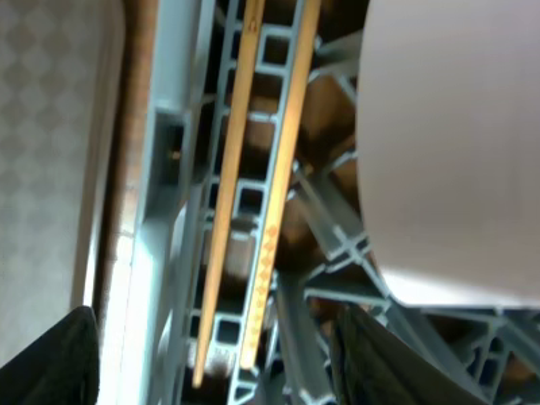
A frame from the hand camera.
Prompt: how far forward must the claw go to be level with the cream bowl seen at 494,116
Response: 1.8 centimetres

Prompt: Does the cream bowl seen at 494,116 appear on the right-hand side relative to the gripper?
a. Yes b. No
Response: a.

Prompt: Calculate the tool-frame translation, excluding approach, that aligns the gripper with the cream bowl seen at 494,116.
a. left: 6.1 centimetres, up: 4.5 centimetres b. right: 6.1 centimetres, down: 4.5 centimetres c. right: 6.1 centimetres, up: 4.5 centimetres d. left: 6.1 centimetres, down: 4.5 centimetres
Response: c.

